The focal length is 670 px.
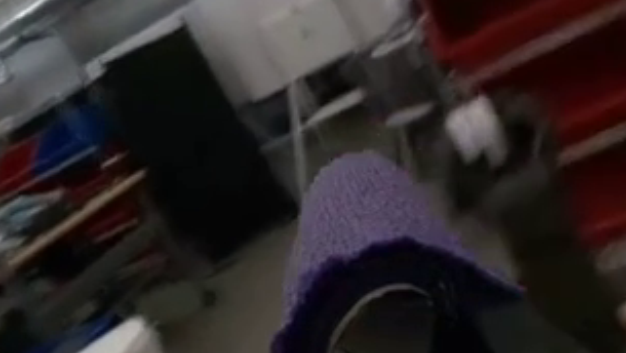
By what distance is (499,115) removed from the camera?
496mm

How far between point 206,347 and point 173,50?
220.1 cm

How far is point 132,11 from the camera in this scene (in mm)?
5330

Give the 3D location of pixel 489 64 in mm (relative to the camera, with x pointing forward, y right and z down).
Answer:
(1866, 507, -321)

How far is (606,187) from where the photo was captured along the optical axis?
195.5 cm

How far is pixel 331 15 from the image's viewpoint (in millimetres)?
4767

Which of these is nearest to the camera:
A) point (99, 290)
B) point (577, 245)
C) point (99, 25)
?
point (577, 245)

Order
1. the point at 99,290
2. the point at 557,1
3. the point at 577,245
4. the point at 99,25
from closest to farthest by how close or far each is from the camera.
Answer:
the point at 577,245, the point at 557,1, the point at 99,290, the point at 99,25

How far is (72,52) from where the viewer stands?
17.997ft

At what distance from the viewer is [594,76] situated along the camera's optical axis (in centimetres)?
188.3

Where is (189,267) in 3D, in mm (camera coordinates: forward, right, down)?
(4293, -764, 576)

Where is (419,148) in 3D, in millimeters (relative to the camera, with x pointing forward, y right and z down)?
(3145, 513, -132)

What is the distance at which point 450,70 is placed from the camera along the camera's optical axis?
190.5 cm

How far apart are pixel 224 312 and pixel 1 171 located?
215.9 cm

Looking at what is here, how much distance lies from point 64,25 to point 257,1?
1.644 metres

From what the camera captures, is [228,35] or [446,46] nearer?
[446,46]

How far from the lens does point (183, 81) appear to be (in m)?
4.787

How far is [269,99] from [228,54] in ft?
1.475

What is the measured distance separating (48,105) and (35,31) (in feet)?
2.411

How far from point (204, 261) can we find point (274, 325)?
1452mm

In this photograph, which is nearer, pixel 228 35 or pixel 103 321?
pixel 103 321

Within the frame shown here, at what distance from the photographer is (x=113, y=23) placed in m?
5.381

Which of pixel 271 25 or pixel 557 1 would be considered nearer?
pixel 557 1
